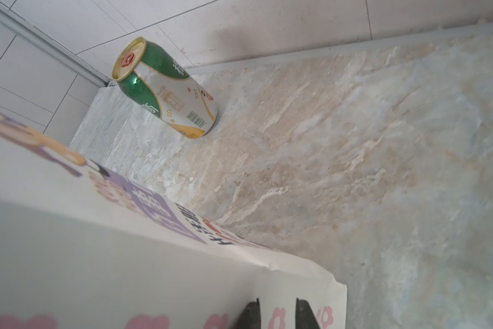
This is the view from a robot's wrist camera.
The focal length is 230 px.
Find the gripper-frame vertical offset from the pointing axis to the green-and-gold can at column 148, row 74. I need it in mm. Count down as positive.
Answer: -70
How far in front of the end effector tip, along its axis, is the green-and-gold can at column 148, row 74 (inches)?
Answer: 8.3
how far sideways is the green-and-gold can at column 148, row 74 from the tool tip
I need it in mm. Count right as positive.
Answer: -133
